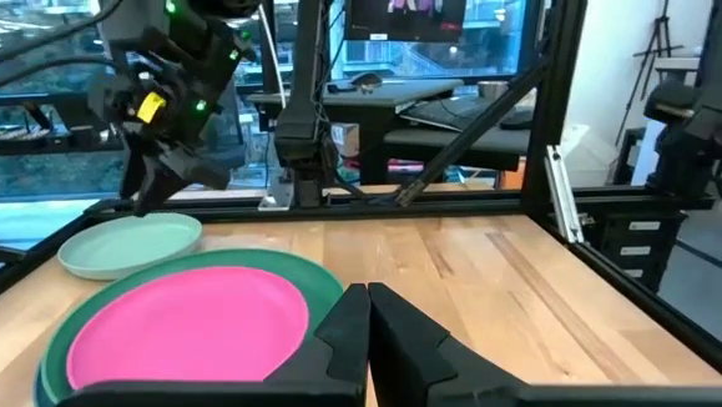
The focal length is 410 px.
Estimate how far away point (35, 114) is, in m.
1.94
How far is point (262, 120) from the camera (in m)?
1.12
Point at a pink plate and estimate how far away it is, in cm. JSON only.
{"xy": [211, 323], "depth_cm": 37.9}
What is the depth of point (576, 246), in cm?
52.5
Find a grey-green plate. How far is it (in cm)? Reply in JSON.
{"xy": [127, 244], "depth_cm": 57.2}
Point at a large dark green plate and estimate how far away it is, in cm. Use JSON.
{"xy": [313, 280], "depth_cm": 41.8}
